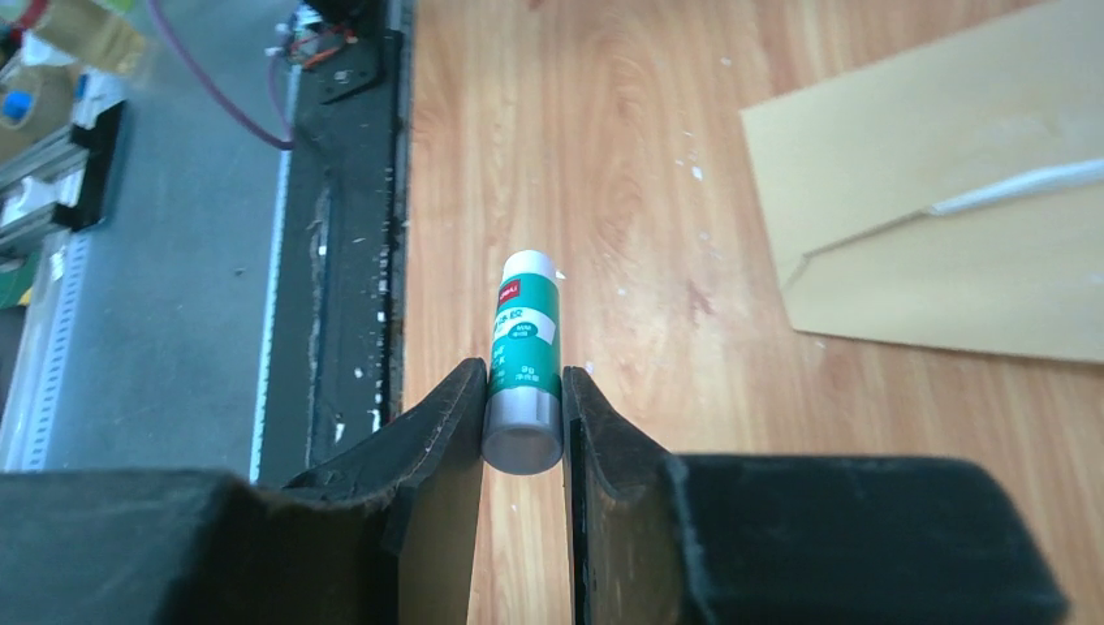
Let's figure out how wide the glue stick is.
Approx. 1.7 cm
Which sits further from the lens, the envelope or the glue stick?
The envelope
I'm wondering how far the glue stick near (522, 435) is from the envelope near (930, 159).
Approx. 25.0 cm
